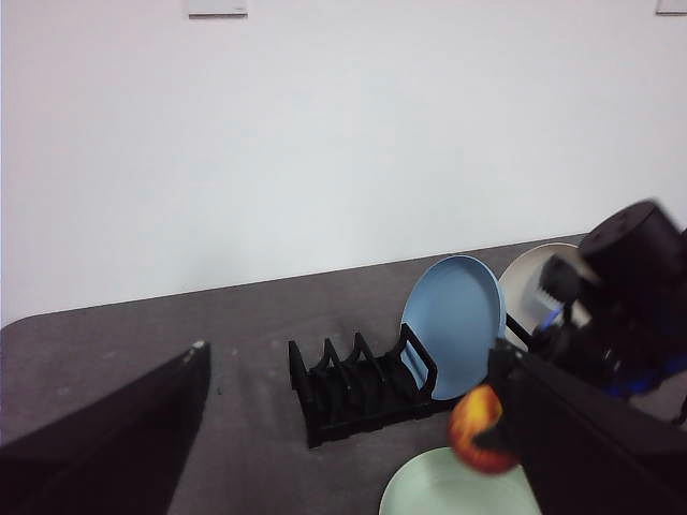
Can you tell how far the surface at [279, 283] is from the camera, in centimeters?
94.7 centimeters
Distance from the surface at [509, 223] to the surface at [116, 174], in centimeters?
78.4 centimeters
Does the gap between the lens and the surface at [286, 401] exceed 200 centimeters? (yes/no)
No
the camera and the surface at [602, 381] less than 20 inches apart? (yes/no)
Yes
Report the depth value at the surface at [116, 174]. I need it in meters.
0.792 meters
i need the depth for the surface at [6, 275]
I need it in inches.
31.7 inches
